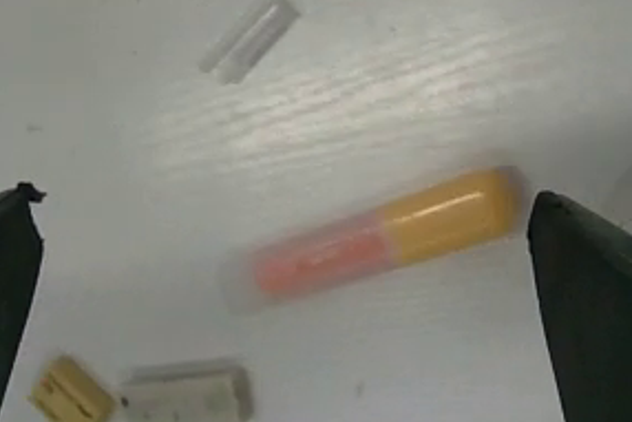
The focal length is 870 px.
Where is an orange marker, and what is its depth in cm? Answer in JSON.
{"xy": [469, 211], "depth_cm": 29.5}
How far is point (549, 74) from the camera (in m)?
0.30
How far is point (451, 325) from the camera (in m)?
0.31
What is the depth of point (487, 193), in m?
0.29
